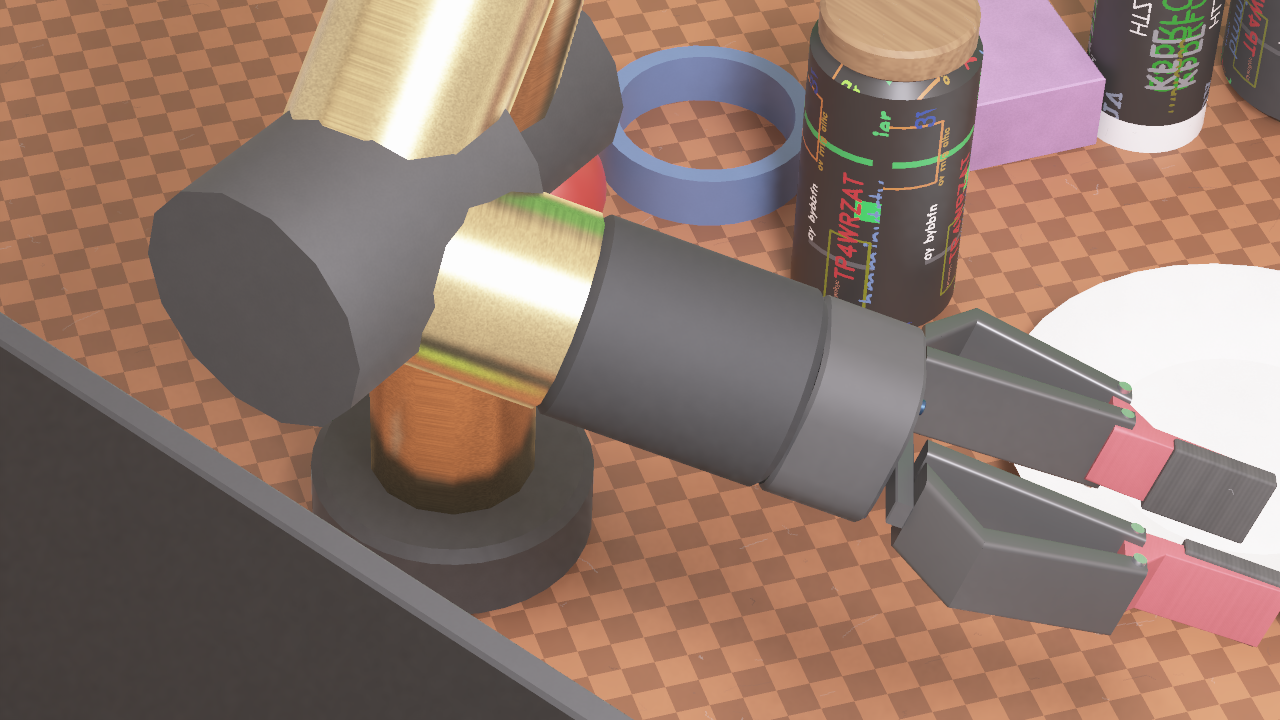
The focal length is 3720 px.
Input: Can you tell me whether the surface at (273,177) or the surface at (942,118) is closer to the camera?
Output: the surface at (273,177)
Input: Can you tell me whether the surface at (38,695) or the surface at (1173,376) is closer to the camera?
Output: the surface at (38,695)
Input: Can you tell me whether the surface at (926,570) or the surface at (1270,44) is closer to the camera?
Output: the surface at (926,570)
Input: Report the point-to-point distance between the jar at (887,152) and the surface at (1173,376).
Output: 0.5 ft
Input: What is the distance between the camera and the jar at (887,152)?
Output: 4.7 ft
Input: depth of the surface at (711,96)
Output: 5.3 ft
